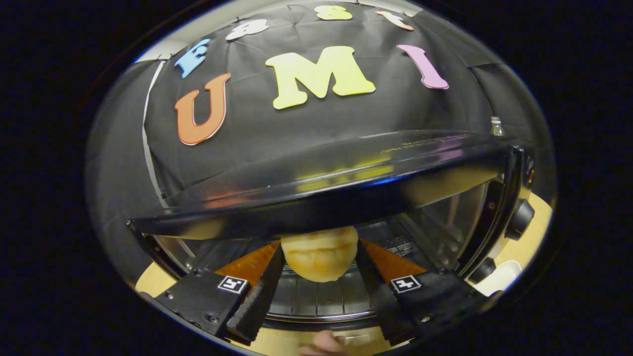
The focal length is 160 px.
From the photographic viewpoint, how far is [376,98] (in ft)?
1.451

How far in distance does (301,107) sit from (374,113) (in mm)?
238

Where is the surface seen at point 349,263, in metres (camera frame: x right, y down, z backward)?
(0.027, 0.077, -0.113)

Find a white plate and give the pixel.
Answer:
(499,277)

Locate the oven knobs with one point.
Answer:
(519,220)

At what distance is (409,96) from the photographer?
42.6 cm

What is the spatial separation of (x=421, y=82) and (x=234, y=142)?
2.481ft

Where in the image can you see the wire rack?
(316, 296)

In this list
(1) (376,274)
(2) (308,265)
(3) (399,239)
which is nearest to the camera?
(1) (376,274)

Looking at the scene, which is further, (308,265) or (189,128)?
(189,128)

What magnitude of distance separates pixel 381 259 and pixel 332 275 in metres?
0.041

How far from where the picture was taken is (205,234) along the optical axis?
77mm

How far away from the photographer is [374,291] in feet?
0.236

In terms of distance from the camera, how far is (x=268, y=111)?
463 mm

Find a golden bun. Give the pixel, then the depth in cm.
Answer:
(320, 254), 10.7 cm

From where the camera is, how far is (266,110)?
0.462 meters

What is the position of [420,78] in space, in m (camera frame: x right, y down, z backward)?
(0.407, -0.461, -0.397)

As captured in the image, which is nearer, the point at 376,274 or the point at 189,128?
the point at 376,274

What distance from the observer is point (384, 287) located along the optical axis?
0.066m

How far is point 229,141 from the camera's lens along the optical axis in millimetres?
480

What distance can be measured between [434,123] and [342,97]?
0.364 meters
